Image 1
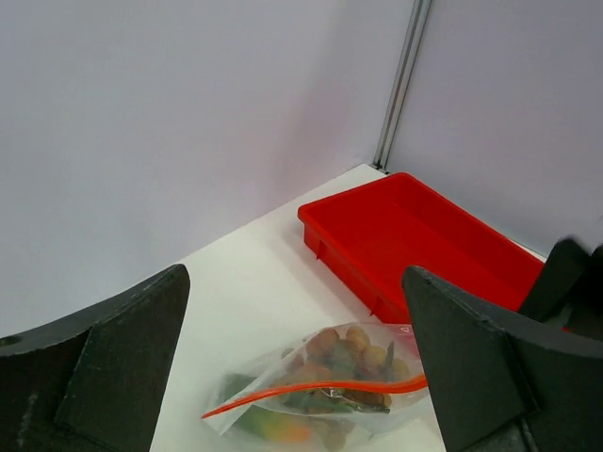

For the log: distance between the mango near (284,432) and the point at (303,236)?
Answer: 360 mm
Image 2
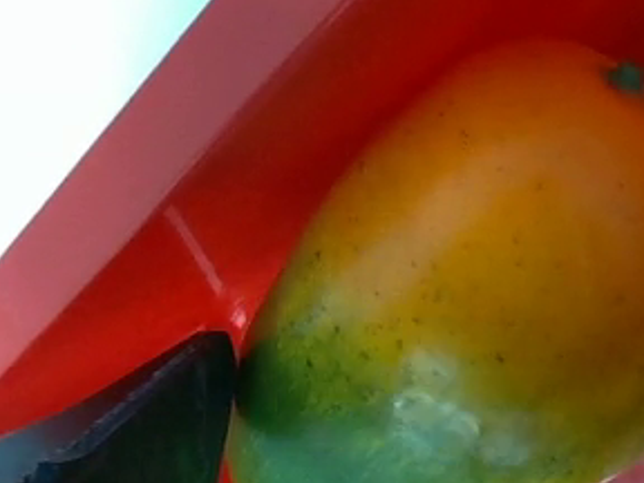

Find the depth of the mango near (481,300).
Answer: 114 mm
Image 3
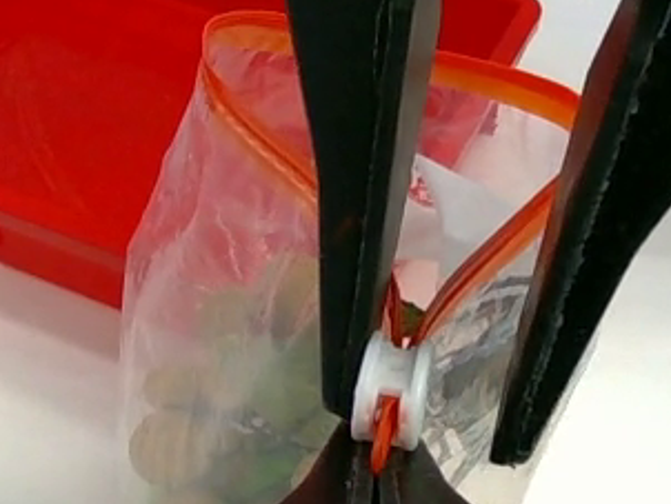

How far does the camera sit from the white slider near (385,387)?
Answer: 121 mm
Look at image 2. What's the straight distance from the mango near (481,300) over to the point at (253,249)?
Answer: 61 mm
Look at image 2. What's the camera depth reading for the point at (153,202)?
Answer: 124 mm
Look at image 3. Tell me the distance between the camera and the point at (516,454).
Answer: 122 mm
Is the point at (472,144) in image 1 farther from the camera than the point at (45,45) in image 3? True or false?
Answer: True
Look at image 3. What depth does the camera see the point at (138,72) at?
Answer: 594 mm
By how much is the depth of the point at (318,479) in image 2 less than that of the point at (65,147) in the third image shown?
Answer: 410 mm
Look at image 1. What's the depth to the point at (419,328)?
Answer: 135 mm
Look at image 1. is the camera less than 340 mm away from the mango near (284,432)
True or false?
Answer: False
